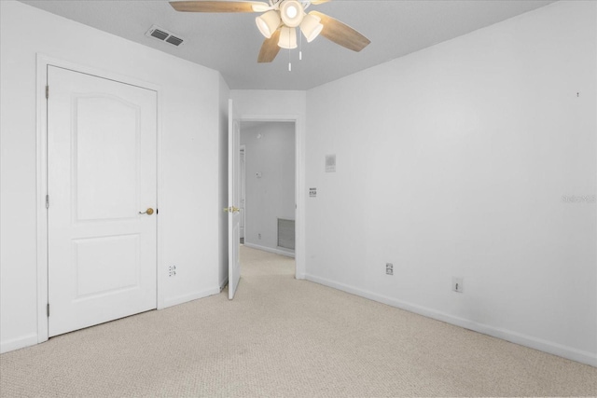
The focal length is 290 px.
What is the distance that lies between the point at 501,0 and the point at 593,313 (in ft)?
7.35

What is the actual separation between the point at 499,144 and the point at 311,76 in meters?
2.08

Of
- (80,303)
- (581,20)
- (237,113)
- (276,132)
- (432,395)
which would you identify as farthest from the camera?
(276,132)

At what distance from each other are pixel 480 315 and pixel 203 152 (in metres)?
3.06

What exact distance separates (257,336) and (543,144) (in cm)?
261

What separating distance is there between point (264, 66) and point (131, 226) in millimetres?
2083

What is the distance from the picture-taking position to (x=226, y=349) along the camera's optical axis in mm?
2141

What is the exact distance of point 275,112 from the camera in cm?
389

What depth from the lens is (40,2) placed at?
212 cm

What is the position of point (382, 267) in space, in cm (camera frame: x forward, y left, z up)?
(315, -91, -74)

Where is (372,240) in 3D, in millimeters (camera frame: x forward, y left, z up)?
(3250, -820, -464)

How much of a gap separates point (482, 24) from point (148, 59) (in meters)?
2.95

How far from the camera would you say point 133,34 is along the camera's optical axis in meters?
2.55

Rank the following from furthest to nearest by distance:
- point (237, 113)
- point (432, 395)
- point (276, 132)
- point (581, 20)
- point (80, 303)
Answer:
point (276, 132) → point (237, 113) → point (80, 303) → point (581, 20) → point (432, 395)

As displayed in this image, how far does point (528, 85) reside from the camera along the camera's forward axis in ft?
7.31

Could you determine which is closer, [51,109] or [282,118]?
[51,109]

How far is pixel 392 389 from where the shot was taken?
171cm

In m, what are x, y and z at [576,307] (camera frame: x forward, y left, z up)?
(2.04, -1.94, -0.75)

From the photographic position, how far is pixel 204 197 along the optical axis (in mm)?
3248

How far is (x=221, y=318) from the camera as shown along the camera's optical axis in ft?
8.79

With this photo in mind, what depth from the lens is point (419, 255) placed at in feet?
9.39

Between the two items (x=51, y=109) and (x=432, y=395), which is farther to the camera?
(x=51, y=109)
